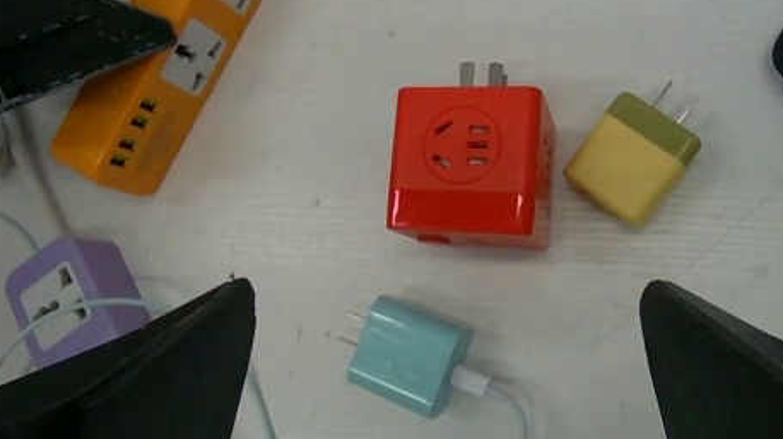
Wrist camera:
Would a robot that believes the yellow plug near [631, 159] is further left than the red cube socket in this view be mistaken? yes
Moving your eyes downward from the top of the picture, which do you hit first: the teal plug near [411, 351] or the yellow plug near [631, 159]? the yellow plug
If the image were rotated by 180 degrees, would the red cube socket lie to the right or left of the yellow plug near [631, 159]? right
